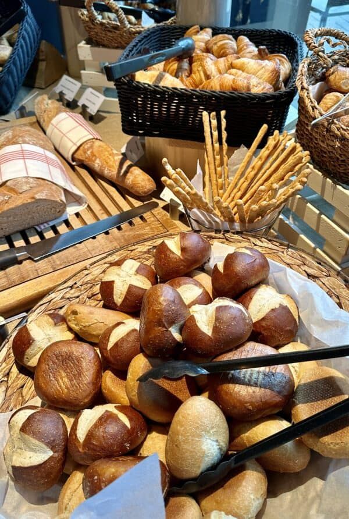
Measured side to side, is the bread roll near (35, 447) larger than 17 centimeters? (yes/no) No
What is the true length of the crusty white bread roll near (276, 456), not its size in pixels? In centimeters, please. That's around 9.5 centimeters.
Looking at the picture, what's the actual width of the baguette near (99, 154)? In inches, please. Best guess: 2.3 inches.
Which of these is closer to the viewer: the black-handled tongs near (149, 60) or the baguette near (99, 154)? The black-handled tongs is nearer.
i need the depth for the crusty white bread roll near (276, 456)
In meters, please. The depth is 0.648 meters.
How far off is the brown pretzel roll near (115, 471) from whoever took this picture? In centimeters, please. Looks like 61.9 centimeters.
